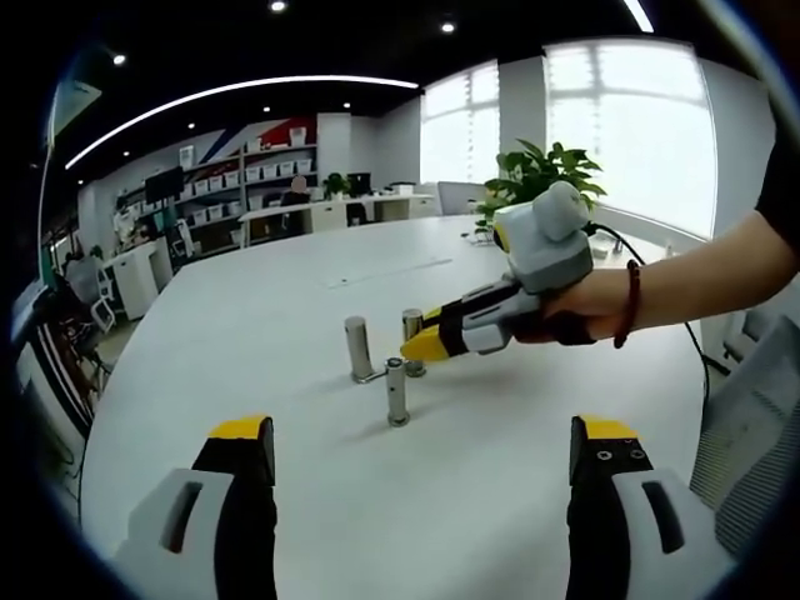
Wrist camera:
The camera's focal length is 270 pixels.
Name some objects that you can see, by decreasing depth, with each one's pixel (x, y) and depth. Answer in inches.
1. white storage bin: [305, 165]; 174.6 in
2. white storage bin: [298, 135]; 161.8 in
3. white storage bin: [269, 171]; 159.7 in
4. white storage bin: [231, 179]; 144.6 in
5. green potted plant: [335, 185]; 124.1 in
6. white desk: [321, 216]; 106.7 in
7. green potted plant: [525, 174]; 29.4 in
8. silver metal cylinder: [363, 371]; 9.7 in
9. silver metal cylinder: [411, 319]; 9.5 in
10. silver metal cylinder: [398, 415]; 7.9 in

